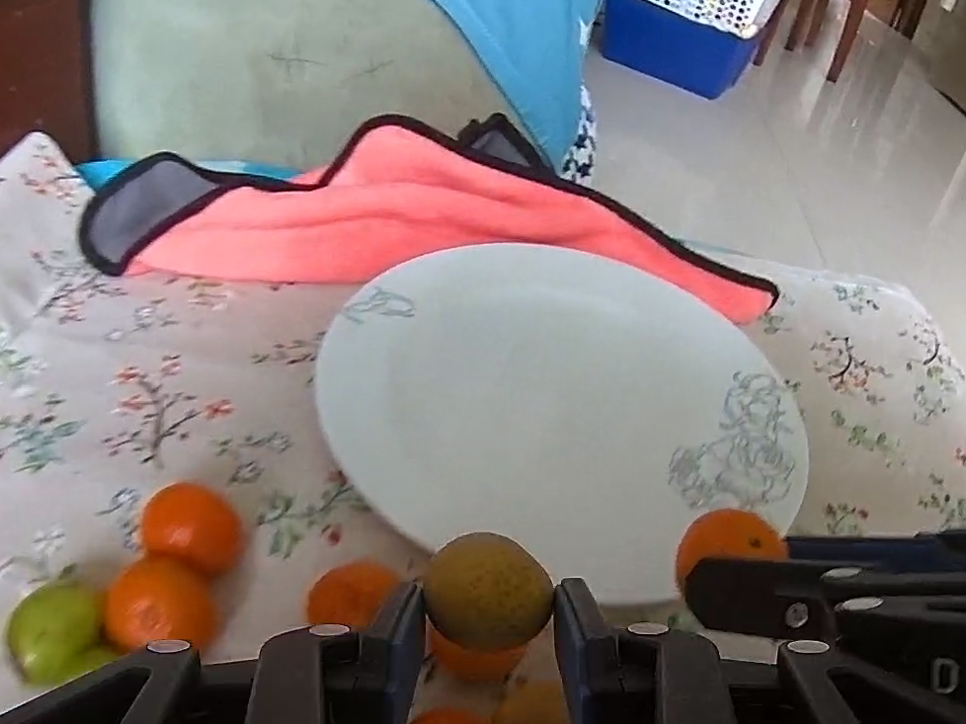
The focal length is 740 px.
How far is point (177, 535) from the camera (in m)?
0.209
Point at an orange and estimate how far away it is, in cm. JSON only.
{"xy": [189, 524], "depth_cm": 21.1}
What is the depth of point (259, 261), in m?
0.335
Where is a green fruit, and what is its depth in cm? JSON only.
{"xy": [57, 623], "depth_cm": 17.9}
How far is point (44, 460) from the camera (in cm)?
24.2
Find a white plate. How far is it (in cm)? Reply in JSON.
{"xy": [556, 400], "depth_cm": 30.9}
